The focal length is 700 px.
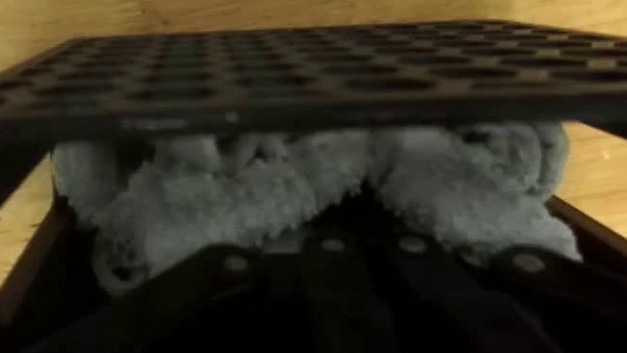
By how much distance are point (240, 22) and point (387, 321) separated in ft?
0.45

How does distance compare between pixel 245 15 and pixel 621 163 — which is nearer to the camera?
pixel 245 15

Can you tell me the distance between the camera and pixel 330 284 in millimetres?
112

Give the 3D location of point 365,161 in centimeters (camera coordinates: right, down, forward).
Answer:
(1.1, -0.4, 16.4)

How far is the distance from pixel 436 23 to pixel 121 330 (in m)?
0.15

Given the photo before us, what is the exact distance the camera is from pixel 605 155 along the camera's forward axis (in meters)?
0.25

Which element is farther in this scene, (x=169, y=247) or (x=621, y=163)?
(x=621, y=163)

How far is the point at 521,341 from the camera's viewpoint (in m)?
0.10

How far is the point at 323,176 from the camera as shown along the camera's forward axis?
0.16 metres

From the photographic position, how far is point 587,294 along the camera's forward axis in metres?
0.12

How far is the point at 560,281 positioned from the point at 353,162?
0.05m

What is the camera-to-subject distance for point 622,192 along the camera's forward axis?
253 millimetres

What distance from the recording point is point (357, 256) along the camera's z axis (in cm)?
12.7

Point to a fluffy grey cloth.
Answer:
(223, 202)

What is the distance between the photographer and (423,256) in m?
0.13

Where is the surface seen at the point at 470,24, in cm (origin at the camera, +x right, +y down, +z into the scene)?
(4.4, -4.4, 20.8)
